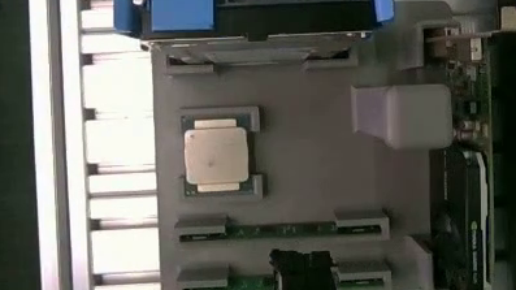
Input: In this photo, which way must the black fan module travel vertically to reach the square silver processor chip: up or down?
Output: down
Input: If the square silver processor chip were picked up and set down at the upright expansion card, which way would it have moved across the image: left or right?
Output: right
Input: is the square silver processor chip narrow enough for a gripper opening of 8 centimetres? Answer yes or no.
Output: yes
